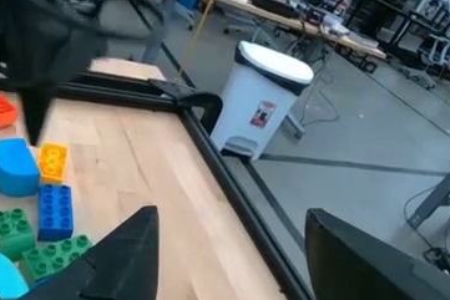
Question: Is the gripper currently to the right of the orange brick near column 52, row 157, so that it must move left?
Answer: yes

Question: Along the direction of approach, how far does the orange brick near column 52, row 157 lie ahead of the tips? Reply in plain English.
Answer: Depth-wise, along the approach, the orange brick near column 52, row 157 lies in front of the fingers by 34 cm.

